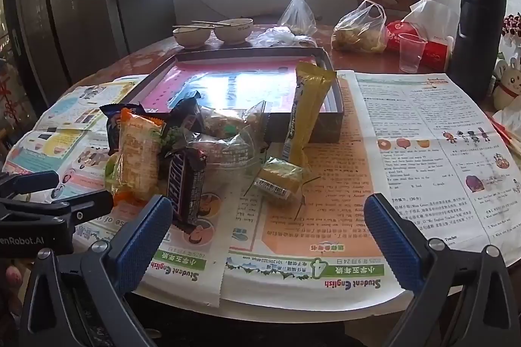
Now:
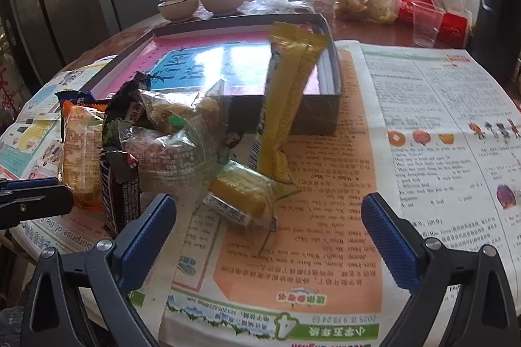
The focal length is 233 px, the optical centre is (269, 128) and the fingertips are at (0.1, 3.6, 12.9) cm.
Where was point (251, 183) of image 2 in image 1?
[288, 170]
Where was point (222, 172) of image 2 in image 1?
[266, 164]
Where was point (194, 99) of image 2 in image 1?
[242, 114]
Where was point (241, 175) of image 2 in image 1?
[280, 165]
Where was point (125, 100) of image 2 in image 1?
[183, 112]
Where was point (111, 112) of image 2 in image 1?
[169, 122]
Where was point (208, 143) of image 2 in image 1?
[254, 145]
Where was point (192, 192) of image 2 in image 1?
[241, 180]
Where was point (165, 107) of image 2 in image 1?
[221, 118]
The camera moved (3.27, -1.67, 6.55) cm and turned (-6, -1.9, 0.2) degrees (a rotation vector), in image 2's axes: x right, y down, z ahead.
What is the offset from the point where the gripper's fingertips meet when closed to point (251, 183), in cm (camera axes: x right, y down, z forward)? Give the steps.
Match in image 1: (288, 170)
Lens distortion: small
Corrected for the turn = (288, 170) rotated by (6, 1.9, -0.2) degrees = (296, 145)
Disparity in x = 296 - 251 = 45 px
Pixels from centre = 296 - 269 = 27 px
Depth = (focal length * move right - pixels from centre * move ahead) / disparity = (233 * 3.27 - 27 * 6.55) / 45 = (761.91 - 176.85) / 45 = 585.06 / 45 = 13.0 cm
Right of the camera = (x - centre x) * depth / focal length = (251 - 269) * 13.0 / 233 = -1.0 cm
Down from the camera = (y - centre y) * depth / focal length = (183 - 128) * 13.0 / 233 = 3.1 cm
Offset = (right, down, depth) - fingertips = (-1.0, 3.1, 13.0) - (0.1, 3.6, 12.9) = (-1.1, -0.5, 0.1) cm
Between the fingers? yes
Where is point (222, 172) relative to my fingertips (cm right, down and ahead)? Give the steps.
Match in image 1: (266, 164)
Lens distortion: small
Corrected for the turn = (266, 164) rotated by (6, 1.9, -0.2) degrees = (274, 139)
Disparity in x = 274 - 222 = 52 px
Pixels from centre = 274 - 269 = 5 px
Depth = (focal length * move right - pixels from centre * move ahead) / disparity = (233 * 3.27 - 5 * 6.55) / 52 = (761.91 - 32.75) / 52 = 729.16 / 52 = 14.0 cm
Right of the camera = (x - centre x) * depth / focal length = (222 - 269) * 14.0 / 233 = -2.8 cm
Down from the camera = (y - centre y) * depth / focal length = (172 - 128) * 14.0 / 233 = 2.6 cm
Offset = (right, down, depth) - fingertips = (-2.8, 2.6, 14.0) - (0.1, 3.6, 12.9) = (-2.9, -1.0, 1.1) cm
Between the fingers? maybe
